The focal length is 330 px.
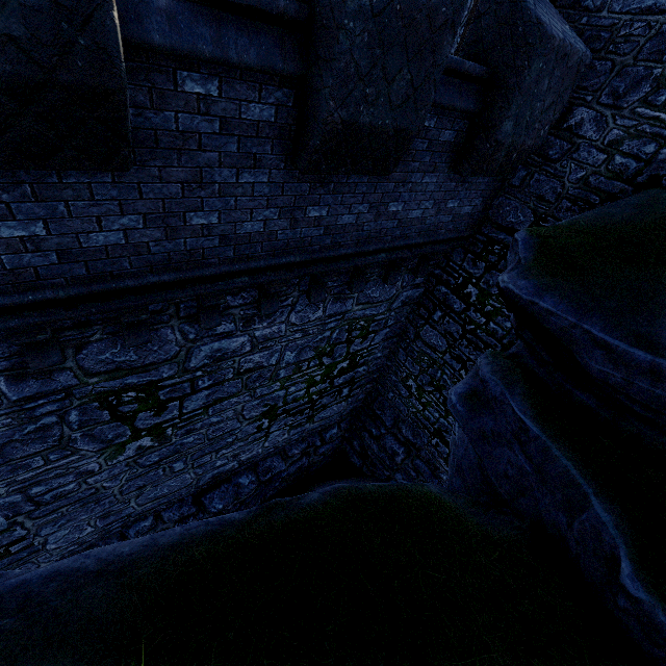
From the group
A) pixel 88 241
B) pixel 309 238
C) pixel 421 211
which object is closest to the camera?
pixel 88 241

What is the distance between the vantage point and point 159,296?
403 cm

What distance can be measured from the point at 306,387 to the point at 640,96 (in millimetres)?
8146

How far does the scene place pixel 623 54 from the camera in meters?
4.88

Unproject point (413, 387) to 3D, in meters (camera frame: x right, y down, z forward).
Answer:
(2.44, 1.65, 10.09)

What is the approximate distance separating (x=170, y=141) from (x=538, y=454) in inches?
177

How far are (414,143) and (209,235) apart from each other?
3056 mm

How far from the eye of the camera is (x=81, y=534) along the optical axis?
24.2 ft

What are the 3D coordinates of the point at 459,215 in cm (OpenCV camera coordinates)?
(246, -228, 648)

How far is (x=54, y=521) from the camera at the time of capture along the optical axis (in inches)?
257

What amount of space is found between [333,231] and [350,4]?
250cm

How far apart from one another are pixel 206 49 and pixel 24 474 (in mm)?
6475

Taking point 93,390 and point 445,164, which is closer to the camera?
point 93,390

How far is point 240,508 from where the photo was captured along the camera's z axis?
1025cm

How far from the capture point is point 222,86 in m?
2.91

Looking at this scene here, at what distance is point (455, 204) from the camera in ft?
20.1

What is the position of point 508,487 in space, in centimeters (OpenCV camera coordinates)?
(180, 159, 343)

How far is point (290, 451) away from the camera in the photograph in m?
10.9

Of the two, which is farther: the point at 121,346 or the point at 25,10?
the point at 121,346

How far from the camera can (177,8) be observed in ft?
8.11

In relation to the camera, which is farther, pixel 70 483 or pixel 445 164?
pixel 70 483

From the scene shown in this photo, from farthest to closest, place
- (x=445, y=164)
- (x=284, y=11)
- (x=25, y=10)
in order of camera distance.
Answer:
(x=445, y=164), (x=284, y=11), (x=25, y=10)

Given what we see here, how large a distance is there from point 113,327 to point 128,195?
2.09 metres
